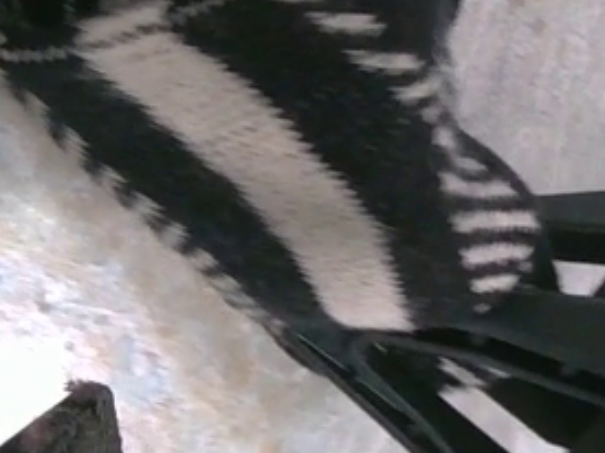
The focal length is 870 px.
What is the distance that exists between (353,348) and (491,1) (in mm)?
98

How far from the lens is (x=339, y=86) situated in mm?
90

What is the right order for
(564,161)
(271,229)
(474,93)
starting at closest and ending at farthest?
(271,229), (474,93), (564,161)

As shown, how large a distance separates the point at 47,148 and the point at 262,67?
0.202 ft

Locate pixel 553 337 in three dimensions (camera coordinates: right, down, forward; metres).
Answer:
(0.039, 0.017, 0.133)

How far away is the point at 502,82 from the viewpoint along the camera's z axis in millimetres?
212

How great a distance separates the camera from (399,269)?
0.117m

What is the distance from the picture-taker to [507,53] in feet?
0.693

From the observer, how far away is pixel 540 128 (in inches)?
8.99

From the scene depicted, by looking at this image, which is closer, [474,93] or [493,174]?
[493,174]

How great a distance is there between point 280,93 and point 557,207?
84 mm

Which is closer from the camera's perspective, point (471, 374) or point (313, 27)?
point (313, 27)

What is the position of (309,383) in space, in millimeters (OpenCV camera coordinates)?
(2, 33, 188)

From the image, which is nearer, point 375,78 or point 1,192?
point 375,78

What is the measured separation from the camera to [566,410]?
17.6 cm

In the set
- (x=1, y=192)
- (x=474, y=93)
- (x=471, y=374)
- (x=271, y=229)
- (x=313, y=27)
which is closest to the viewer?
(x=313, y=27)

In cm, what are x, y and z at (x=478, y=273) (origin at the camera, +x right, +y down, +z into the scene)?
(2.5, 0.7, 12.3)

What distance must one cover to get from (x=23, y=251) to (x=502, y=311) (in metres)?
0.075

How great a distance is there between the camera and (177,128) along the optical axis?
93 millimetres

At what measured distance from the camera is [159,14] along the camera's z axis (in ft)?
0.268

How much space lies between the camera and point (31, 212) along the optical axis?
13.8 cm

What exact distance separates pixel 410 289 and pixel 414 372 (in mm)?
40
